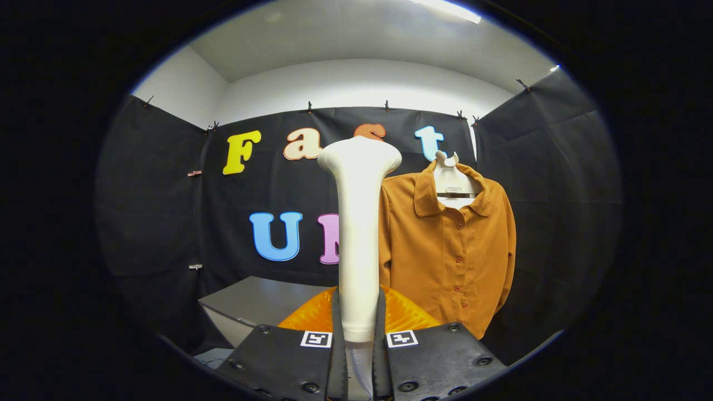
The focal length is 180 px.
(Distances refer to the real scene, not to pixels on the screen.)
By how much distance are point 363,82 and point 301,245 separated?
1404mm

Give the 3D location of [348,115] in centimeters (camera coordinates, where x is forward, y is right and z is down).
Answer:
(102.8, -7.7, -67.8)

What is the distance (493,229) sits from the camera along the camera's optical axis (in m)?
0.40

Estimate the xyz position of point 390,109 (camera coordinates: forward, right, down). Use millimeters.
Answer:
(1052, 204, -757)

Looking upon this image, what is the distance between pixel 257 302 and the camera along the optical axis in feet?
1.36

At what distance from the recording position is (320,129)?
1.00 metres

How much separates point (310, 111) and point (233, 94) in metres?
0.95

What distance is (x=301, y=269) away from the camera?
921 millimetres

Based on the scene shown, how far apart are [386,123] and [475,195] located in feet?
2.79

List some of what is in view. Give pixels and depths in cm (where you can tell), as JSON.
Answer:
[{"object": "white garment steamer", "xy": [357, 234], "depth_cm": 12.9}, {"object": "orange-brown button shirt", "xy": [451, 250], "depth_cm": 40.4}, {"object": "white hanger", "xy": [452, 175]}, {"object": "grey table", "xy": [256, 303], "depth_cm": 40.4}]

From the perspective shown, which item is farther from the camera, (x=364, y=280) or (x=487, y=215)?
(x=487, y=215)

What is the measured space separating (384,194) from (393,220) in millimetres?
80

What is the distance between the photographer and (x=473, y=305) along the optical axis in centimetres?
36.7

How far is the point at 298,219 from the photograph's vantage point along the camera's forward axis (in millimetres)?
945

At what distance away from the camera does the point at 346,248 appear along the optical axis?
12.8 centimetres

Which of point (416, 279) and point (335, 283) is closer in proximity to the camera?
point (416, 279)

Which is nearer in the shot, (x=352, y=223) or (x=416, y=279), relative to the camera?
(x=352, y=223)

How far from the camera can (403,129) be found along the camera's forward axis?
103.5 cm
